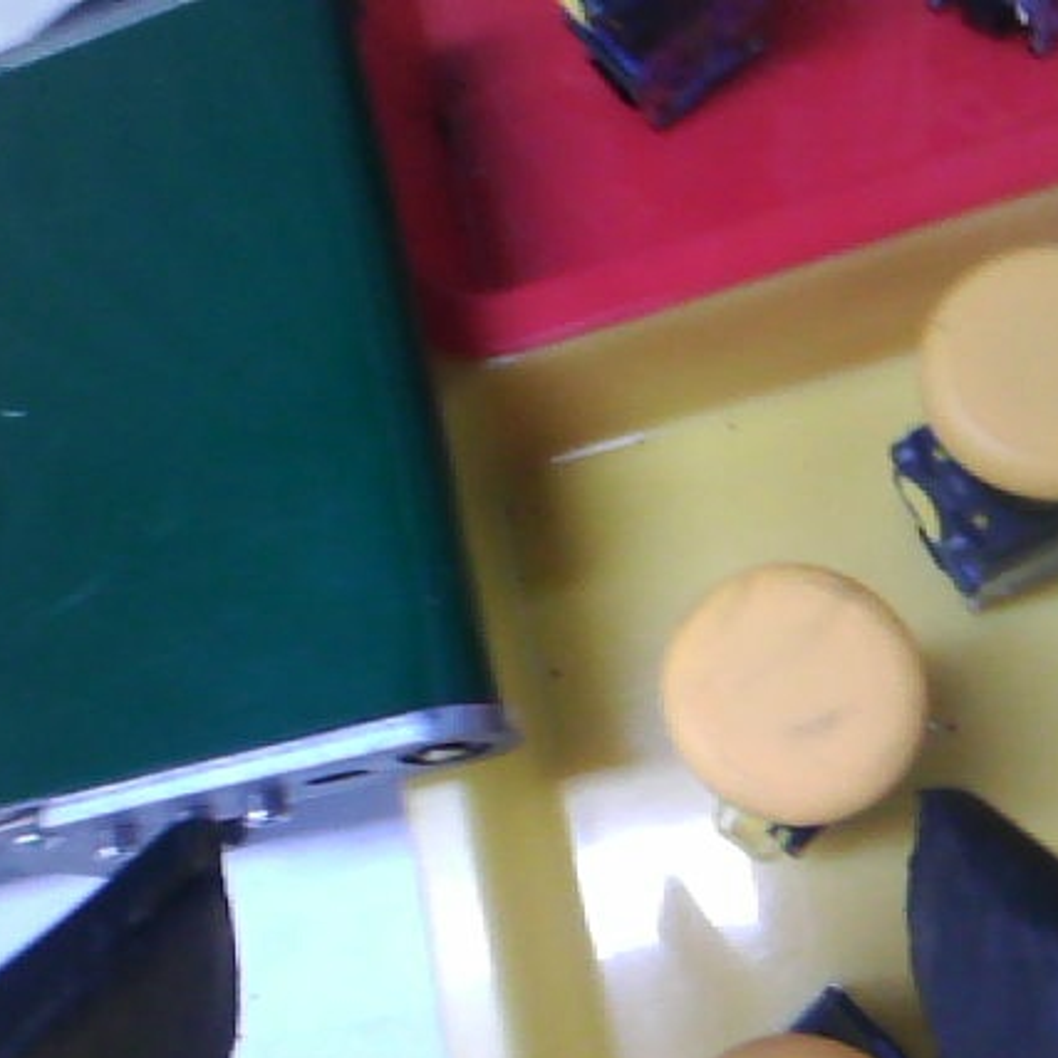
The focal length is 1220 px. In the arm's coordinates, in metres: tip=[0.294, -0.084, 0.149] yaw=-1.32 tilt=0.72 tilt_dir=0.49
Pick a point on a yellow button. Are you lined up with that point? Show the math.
Yellow button: at (1056, 353)
Spot straight below the gripper: (732, 945)
Error right in the picture ≈ 0.062 m
Error up in the picture ≈ 0.080 m
Picture right, in the arm's axes = (cos(yaw), sin(yaw)) = (cos(-1.32), sin(-1.32)) = (0.248, -0.969)
Picture up, in the arm's axes = (-sin(yaw), cos(yaw)) = (0.969, 0.248)
Move = error right × picture right + error up × picture up = 0.062 × (0.248, -0.969) + 0.080 × (0.969, 0.248) = (0.093, -0.040) m
Target = tip + move = (0.294, -0.084) + (0.093, -0.040) = (0.387, -0.124) m
Distance to move = √(0.093² + (-0.040)²) = 0.101 m
Lined up (within 0.02 m)? 0.101 ≥ 0.02, so no
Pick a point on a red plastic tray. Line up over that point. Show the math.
Red plastic tray: at (556, 216)
Spot straight below the gripper: (732, 945)
Error right in the picture ≈ -0.029 m
Error up in the picture ≈ 0.168 m
Picture right, in the arm's axes = (cos(yaw), sin(yaw)) = (cos(-1.32), sin(-1.32)) = (0.248, -0.969)
Picture up, in the arm's axes = (-sin(yaw), cos(yaw)) = (0.969, 0.248)
Move = error right × picture right + error up × picture up = -0.029 × (0.248, -0.969) + 0.168 × (0.969, 0.248) = (0.156, 0.070) m
Target = tip + move = (0.294, -0.084) + (0.156, 0.070) = (0.450, -0.014) m
Distance to move = √(0.156² + 0.070²) = 0.171 m
Lined up already (within 0.02 m)? 0.171 ≥ 0.02, so no
